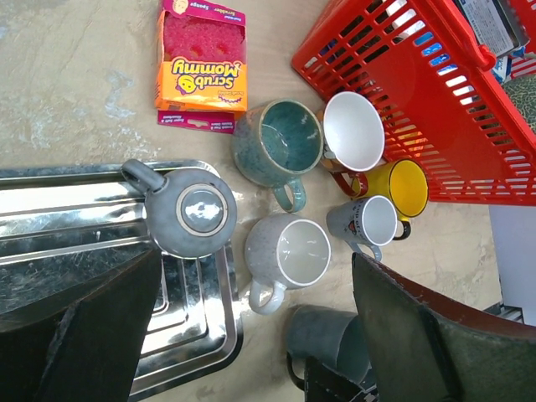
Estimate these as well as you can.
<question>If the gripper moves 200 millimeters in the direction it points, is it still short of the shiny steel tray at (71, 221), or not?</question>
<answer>Nope.</answer>
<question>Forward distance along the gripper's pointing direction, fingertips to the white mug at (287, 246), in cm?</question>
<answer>16.0 centimeters.</answer>
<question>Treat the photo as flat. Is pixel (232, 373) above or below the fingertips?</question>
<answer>Below.</answer>
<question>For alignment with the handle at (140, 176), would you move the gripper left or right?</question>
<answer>Left.</answer>
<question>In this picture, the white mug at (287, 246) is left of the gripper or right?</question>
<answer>Right.</answer>
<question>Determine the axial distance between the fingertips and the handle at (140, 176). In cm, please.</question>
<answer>15.2 centimeters.</answer>
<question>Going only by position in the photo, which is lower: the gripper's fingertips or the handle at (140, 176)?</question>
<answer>The gripper's fingertips.</answer>
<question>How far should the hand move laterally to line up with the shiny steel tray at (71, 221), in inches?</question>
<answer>Left: 8.0 inches.</answer>
